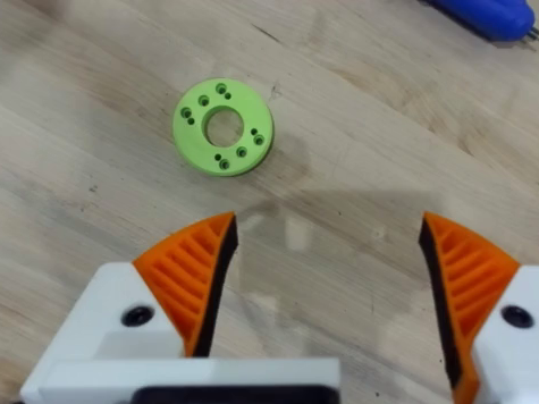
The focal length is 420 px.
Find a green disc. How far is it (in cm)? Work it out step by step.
Pixel: (218, 94)
Endpoints: (173, 127), (272, 127)
Span in pixels = 272 − 173 = 99 px
Actual span ≈ 8.8 cm
Depth = focal length × actual span ÷ span in pixels = 420 × 8.8 ÷ 99 = 37.3 cm
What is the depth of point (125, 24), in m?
0.382
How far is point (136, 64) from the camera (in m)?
0.383
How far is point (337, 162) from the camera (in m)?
0.399
